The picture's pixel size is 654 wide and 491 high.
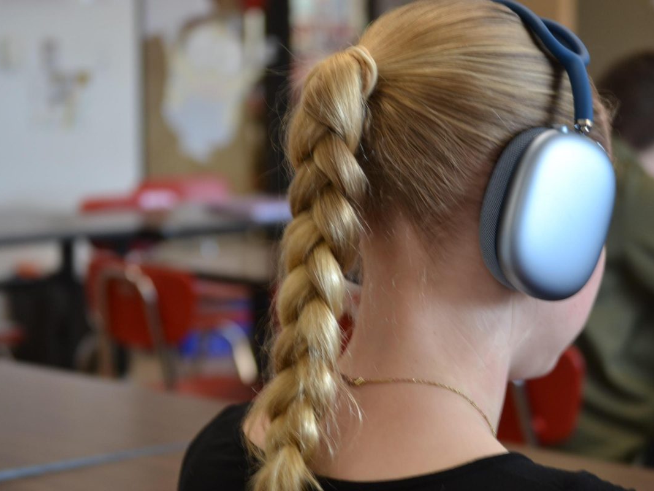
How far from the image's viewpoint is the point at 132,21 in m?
4.97

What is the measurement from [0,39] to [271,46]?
148 cm

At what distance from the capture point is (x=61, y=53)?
15.5ft

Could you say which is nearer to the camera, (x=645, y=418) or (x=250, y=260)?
(x=645, y=418)

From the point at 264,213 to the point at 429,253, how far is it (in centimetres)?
304

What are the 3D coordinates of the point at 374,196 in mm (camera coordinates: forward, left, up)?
(743, -37, 38)

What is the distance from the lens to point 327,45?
5355mm

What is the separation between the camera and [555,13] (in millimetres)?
2189

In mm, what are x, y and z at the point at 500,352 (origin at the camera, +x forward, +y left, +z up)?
(780, -142, -87)

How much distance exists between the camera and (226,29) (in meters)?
5.36

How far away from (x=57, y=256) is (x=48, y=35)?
108 cm

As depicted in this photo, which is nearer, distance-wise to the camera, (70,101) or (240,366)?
(240,366)

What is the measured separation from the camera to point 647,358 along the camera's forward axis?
1.91 meters

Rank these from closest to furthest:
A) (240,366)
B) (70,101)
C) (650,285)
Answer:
1. (650,285)
2. (240,366)
3. (70,101)

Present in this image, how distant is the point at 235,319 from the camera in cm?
349

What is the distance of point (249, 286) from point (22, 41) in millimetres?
2106

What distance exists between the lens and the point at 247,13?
5354 millimetres

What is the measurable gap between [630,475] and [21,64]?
4.08 meters

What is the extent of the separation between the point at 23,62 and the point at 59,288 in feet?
4.41

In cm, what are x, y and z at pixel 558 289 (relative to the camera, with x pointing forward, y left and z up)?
(73, -18, -3)

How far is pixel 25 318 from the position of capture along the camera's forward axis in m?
4.15

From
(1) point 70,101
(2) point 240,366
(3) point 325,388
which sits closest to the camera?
(3) point 325,388

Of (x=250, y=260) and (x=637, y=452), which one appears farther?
(x=250, y=260)
